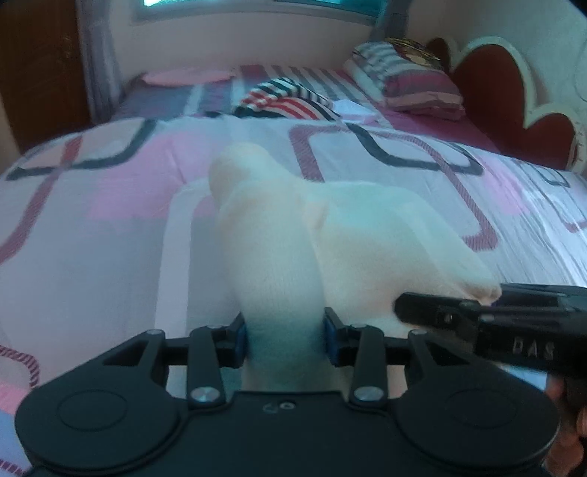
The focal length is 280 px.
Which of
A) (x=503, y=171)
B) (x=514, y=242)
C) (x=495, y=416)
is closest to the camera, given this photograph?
(x=495, y=416)

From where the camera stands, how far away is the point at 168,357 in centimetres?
8.6

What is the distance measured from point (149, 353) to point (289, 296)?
2.77 inches

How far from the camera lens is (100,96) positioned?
3.962ft

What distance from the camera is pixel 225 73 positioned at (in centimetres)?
129.2

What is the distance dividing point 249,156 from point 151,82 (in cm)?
144.9

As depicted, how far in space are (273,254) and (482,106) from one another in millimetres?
1730

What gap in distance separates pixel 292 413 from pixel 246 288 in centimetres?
8.1

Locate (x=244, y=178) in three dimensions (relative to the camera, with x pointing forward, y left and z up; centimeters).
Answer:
(16.5, 3.0, 3.7)

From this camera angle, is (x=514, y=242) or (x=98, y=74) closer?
(x=514, y=242)

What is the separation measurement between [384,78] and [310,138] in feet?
3.888

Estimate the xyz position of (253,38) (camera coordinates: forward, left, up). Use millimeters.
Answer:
(1378, 238, 1253)

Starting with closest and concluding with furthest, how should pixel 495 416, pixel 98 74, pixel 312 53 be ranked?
pixel 495 416
pixel 98 74
pixel 312 53

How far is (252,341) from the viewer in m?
0.121

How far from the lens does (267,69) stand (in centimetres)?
144.6

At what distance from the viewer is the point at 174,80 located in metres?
1.192

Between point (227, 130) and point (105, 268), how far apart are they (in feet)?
0.813

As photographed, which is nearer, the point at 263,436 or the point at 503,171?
the point at 263,436

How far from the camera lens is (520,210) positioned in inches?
13.38

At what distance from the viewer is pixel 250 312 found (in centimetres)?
12.5

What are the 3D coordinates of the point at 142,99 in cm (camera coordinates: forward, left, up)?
(106.1, 71.5, 67.3)

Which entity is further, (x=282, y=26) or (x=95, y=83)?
(x=282, y=26)

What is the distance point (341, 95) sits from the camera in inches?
49.27
